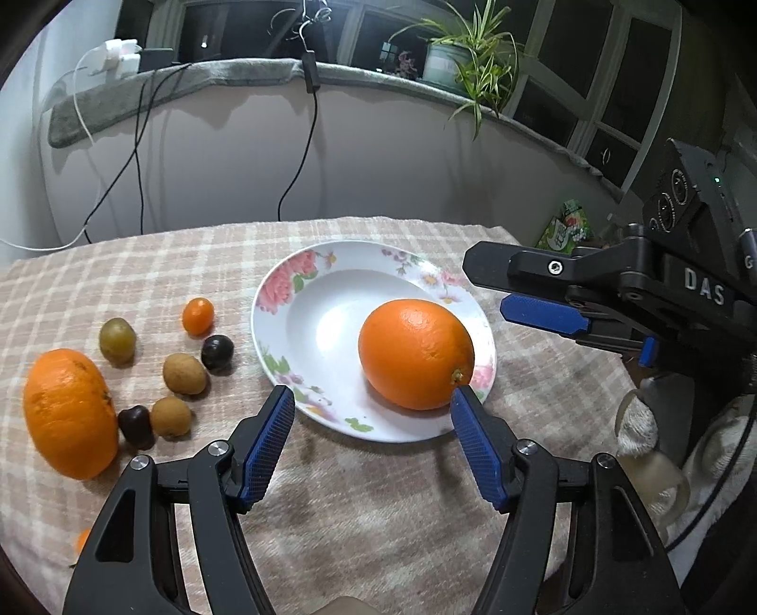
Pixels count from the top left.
**Question:** Pick the object that is smaller in real life, the large round orange seen at (417, 353) or the small kumquat.
(A) the large round orange (B) the small kumquat
**Answer:** (B) the small kumquat

**Question:** Holding the camera still, in which sideways direction must the small kumquat be moved to be centred in the image?
(A) right (B) left
**Answer:** (A) right

**Question:** To bring the large round orange seen at (417, 353) to the white floral-rimmed plate seen at (303, 327), should the robot move it toward the left or the right side of the image?
(A) right (B) left
**Answer:** (B) left

